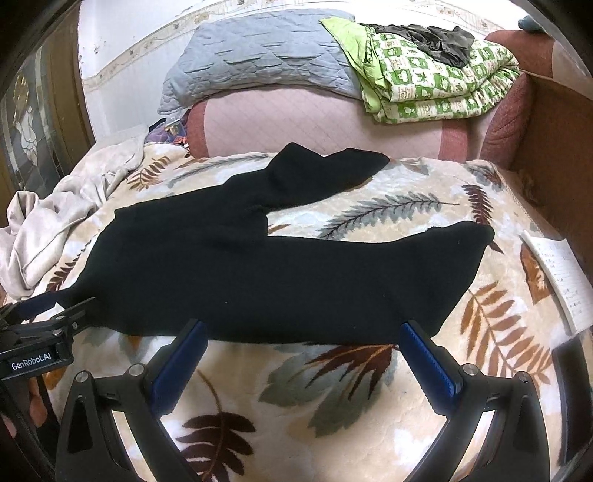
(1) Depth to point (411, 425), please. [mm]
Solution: Roughly 121 mm
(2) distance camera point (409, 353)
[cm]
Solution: Roughly 9 cm
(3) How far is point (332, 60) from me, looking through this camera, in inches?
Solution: Roughly 15 in
